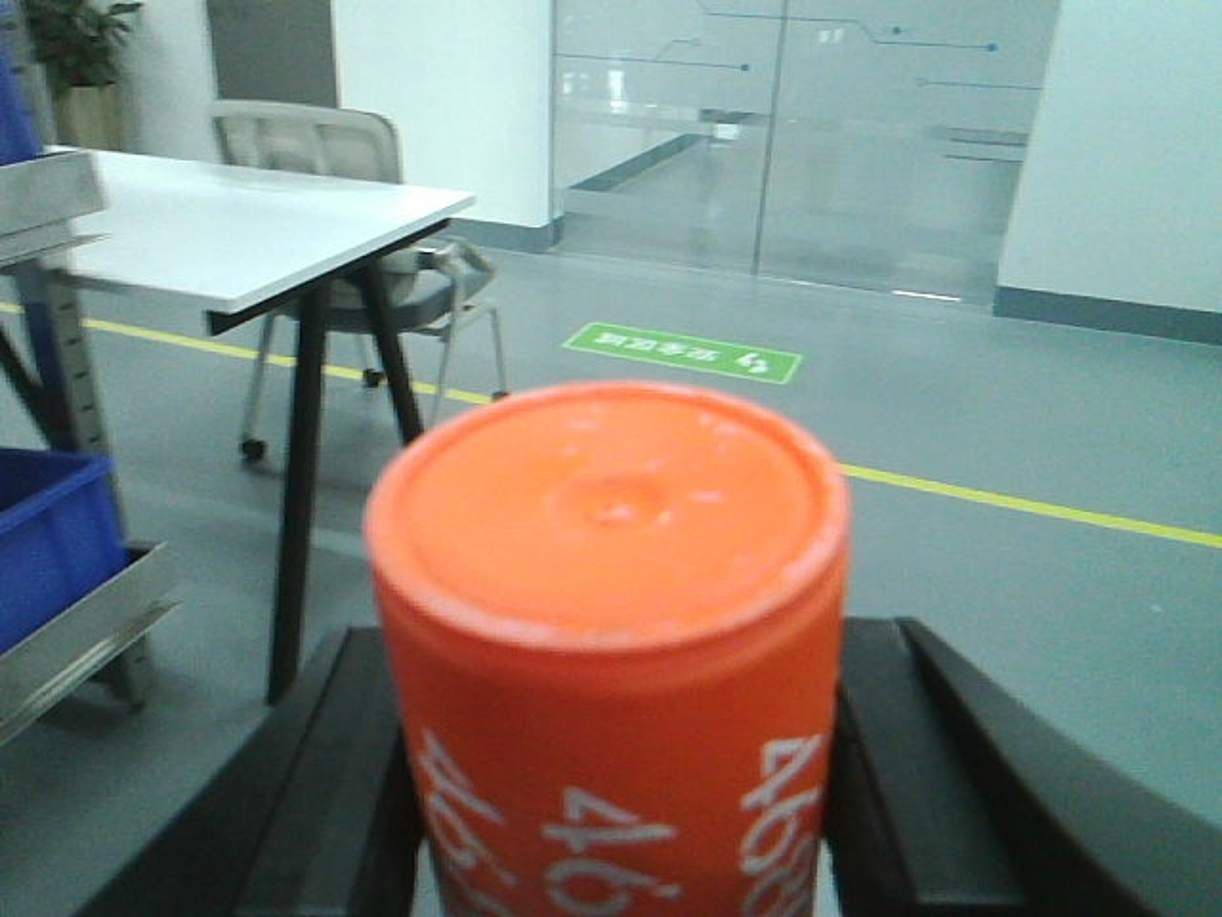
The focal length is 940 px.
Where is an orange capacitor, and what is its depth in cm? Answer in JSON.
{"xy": [611, 633], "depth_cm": 7.1}
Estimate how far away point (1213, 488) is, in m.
2.303
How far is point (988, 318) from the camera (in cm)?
337.6
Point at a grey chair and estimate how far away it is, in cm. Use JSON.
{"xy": [316, 144], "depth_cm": 185.8}
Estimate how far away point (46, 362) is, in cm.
126.5
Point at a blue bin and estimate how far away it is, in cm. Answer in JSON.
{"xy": [42, 537], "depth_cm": 118.0}
